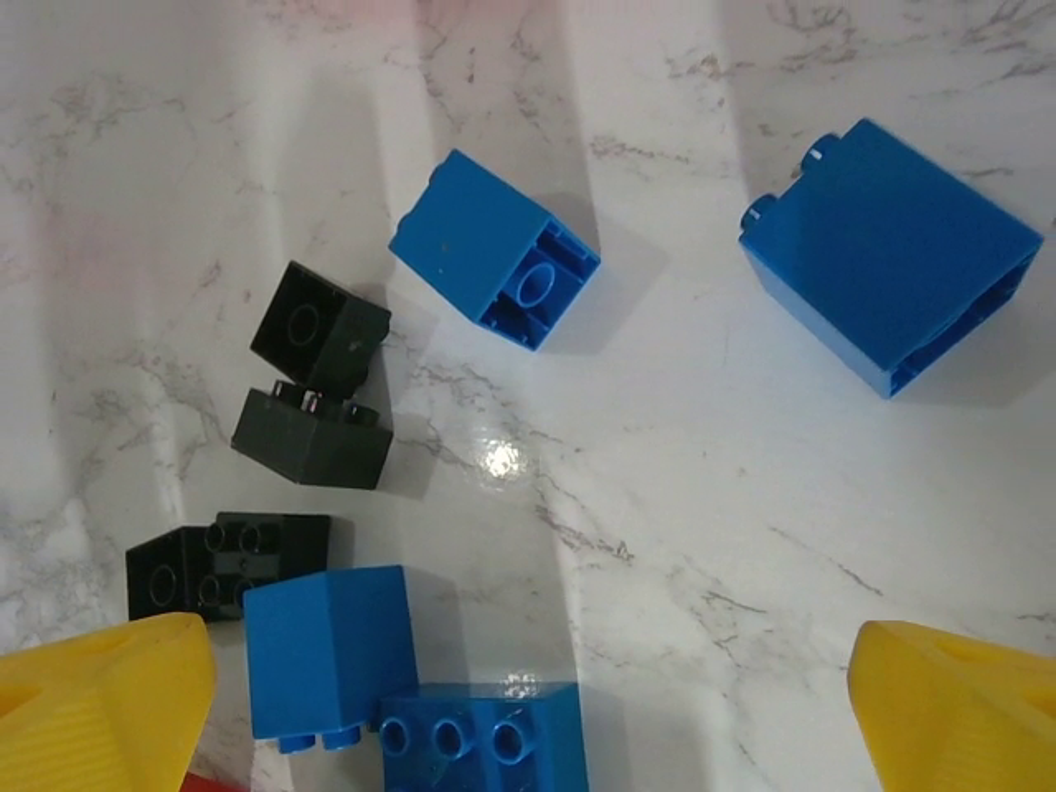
Q1. Which side of the blue brick at pixel (327, 634), left or right in the image, would need padding to protect it from a sideways knock against the blue lego at pixel (881, 251)?
A1. right

Q2. Putting the blue brick at pixel (327, 634) and the blue lego at pixel (881, 251) in a lunchbox without changing their sideways order in the image, on which side does the blue brick at pixel (327, 634) end up: right or left?
A2. left

Q3. Taking image rows numbered from the top, is the row of the blue lego at pixel (881, 251) minus the row of the blue brick at pixel (327, 634) negative or positive?
A3. negative

